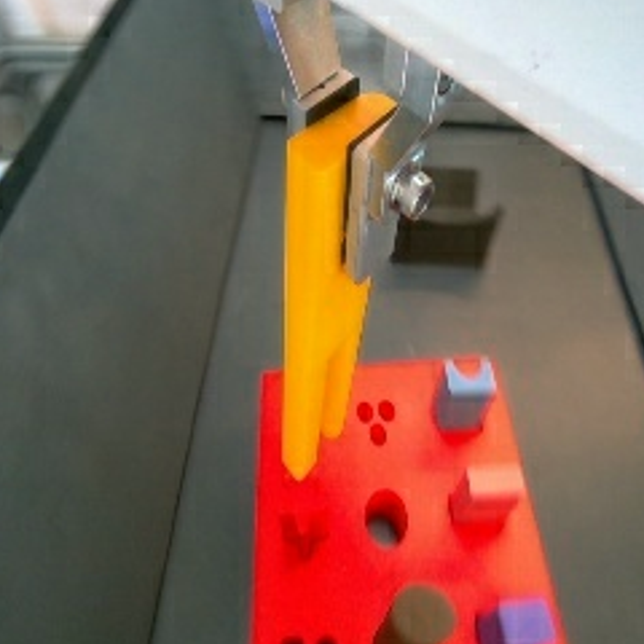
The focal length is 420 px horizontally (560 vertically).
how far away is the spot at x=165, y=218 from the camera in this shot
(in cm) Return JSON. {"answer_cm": 47.7}
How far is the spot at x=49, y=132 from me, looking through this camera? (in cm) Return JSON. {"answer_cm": 42.4}
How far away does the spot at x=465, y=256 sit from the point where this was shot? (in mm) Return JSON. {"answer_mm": 525}
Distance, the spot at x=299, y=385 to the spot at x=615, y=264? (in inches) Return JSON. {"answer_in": 20.7}
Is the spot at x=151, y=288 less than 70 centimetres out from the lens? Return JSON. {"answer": true}
